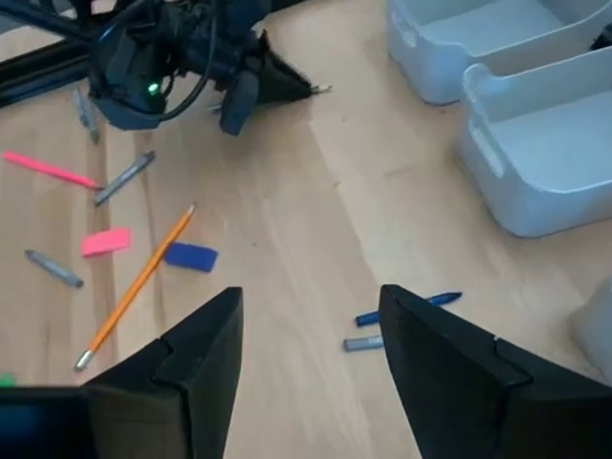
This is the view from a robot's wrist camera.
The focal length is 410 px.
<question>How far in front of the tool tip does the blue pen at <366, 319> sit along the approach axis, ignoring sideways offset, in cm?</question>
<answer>19.4</answer>
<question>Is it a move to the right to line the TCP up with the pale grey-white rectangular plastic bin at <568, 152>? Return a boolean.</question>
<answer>True</answer>
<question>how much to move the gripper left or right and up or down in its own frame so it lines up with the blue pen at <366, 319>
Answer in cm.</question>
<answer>right: 6.7 / down: 12.9</answer>
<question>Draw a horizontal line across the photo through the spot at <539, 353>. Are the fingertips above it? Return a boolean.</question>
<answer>True</answer>
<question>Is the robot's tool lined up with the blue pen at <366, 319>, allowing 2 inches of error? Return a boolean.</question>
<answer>False</answer>
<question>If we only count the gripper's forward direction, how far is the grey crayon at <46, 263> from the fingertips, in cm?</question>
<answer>28.9</answer>
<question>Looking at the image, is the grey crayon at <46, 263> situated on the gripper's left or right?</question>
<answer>left</answer>
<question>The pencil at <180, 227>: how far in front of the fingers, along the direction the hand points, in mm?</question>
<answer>293</answer>
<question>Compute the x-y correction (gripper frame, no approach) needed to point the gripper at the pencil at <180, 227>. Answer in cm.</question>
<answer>left: 10.1 / down: 8.6</answer>
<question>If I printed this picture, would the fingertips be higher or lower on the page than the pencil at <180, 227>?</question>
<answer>Lower</answer>
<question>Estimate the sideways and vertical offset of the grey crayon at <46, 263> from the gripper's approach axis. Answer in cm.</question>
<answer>left: 24.2 / down: 12.4</answer>
